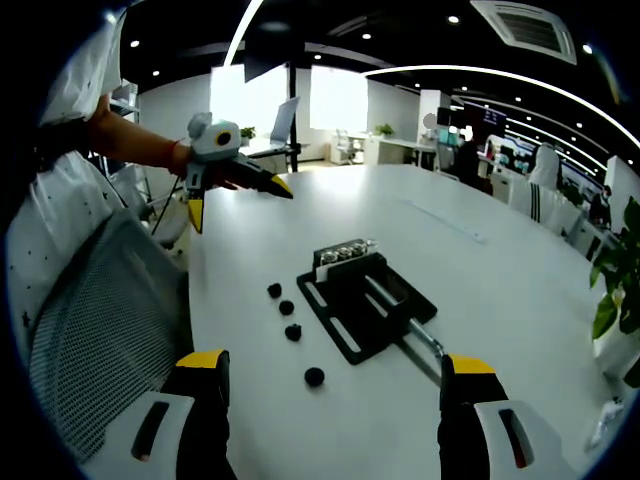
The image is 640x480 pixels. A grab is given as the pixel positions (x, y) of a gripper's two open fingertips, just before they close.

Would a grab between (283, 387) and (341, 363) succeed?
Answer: Yes

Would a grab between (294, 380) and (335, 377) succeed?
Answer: Yes

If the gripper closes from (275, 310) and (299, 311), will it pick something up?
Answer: Yes

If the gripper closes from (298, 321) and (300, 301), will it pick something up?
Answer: No

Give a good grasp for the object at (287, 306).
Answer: [[266, 318], [306, 302]]

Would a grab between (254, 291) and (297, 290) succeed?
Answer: Yes

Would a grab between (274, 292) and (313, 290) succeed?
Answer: No

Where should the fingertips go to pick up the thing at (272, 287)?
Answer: [[256, 293], [294, 292]]

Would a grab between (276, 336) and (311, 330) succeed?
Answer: Yes

